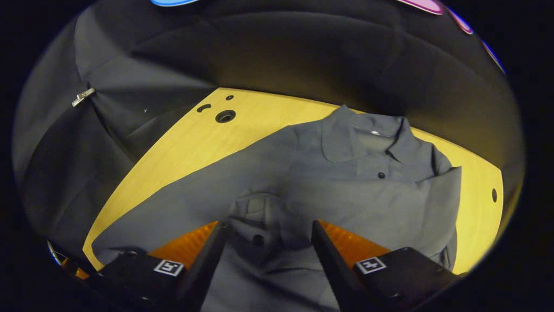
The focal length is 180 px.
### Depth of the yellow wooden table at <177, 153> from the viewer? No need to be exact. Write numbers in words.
Thirty-four centimetres.

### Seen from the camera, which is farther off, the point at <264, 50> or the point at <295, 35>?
The point at <264, 50>.

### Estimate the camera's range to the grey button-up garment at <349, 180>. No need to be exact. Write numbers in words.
Twenty-seven centimetres.

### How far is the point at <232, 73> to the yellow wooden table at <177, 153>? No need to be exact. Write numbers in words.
Twenty-eight centimetres.

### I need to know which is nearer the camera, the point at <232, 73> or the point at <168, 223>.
The point at <168, 223>.

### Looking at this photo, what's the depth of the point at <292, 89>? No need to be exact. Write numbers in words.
Forty centimetres.

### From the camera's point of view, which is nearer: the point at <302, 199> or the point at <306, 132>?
The point at <302, 199>.

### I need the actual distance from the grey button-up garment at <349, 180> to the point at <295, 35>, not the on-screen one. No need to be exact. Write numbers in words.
Thirty centimetres.

